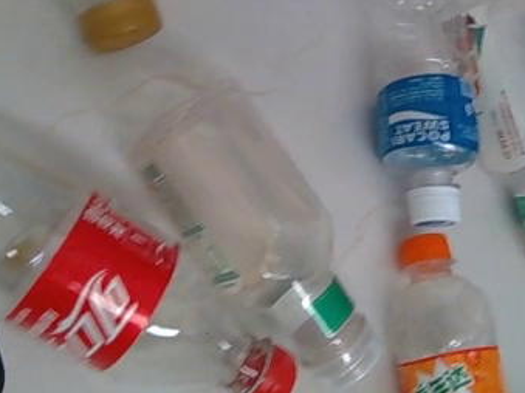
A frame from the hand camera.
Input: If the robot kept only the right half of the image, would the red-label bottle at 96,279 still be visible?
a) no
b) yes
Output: a
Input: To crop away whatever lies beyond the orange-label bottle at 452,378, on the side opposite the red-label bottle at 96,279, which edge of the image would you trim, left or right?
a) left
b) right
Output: b
